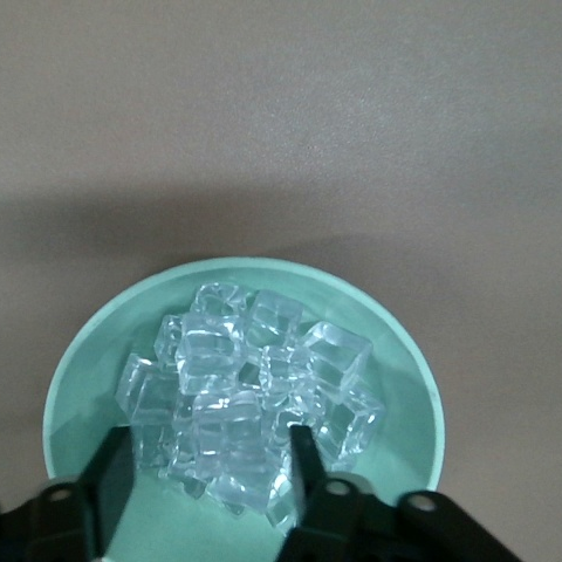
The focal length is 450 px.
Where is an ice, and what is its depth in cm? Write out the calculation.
Position in the image: (210, 357)
Edge pixels: (210, 315), (210, 391)
Apparent size = 391 - 315 = 76 px
True size ≈ 3.1 cm
Distance from the camera = focal length · true size / apparent size = 450 · 3.1 / 76 = 18.4 cm
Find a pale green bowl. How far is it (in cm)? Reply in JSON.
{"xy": [169, 527], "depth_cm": 18.6}
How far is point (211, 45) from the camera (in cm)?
17.1
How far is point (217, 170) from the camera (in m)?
0.182
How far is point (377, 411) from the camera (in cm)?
17.2
